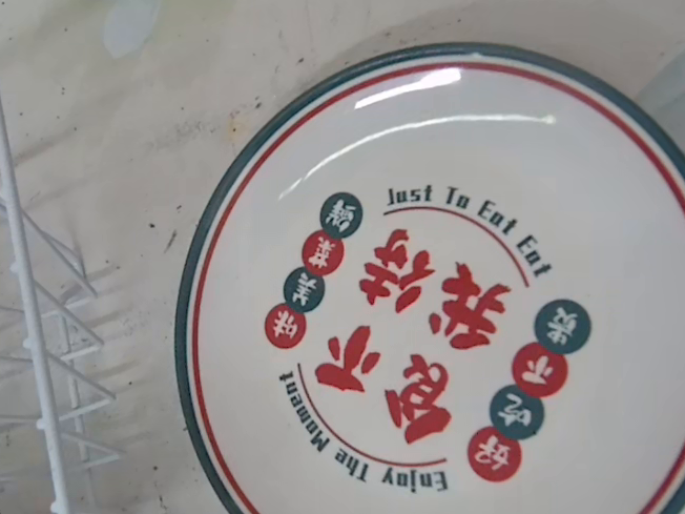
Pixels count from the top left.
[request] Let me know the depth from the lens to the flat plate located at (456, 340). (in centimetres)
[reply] ~27.7 cm
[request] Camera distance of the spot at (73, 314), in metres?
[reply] ~0.333 m
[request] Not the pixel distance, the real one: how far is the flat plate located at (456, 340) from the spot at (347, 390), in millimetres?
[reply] ~47 mm
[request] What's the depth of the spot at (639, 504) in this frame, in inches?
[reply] ~9.2 in
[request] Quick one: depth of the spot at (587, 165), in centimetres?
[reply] ~26.6 cm
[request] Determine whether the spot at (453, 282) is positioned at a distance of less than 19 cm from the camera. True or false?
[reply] false
